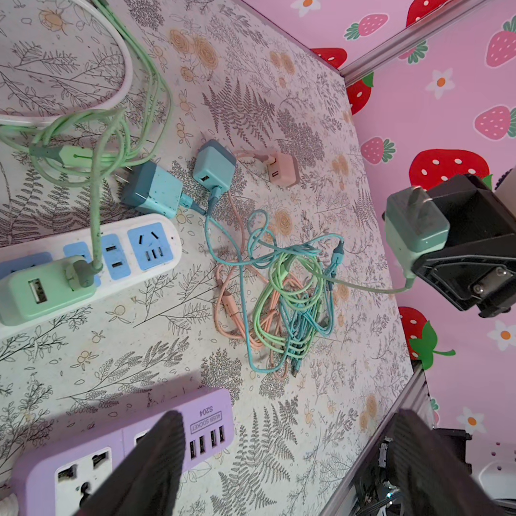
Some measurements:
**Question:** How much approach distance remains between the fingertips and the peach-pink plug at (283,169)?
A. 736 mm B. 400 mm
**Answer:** B

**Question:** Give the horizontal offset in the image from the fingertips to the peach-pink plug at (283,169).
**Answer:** 15 mm left.

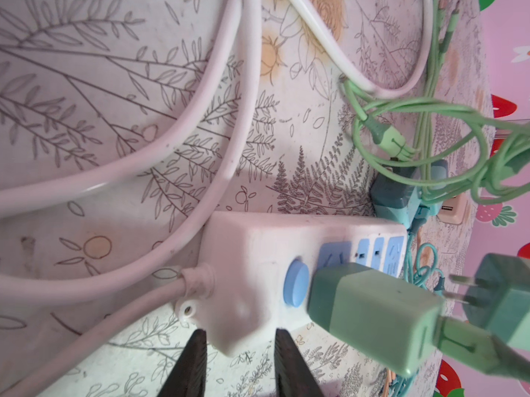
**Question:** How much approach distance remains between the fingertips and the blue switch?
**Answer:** 17 mm.

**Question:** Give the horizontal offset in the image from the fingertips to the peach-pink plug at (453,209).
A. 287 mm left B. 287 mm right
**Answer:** B

